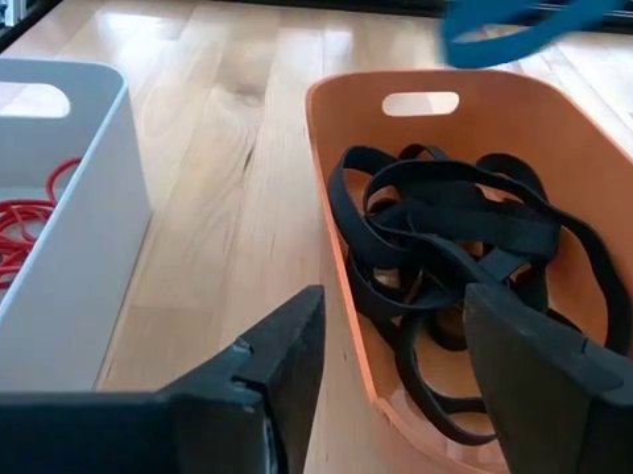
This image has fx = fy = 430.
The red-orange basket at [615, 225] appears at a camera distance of 0.200 meters.
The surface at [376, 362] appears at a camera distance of 0.199 meters.
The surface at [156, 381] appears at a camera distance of 0.194 meters.
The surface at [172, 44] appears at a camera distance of 0.418 meters.
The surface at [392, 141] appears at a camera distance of 0.255 meters.
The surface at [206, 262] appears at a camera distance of 0.240 meters.
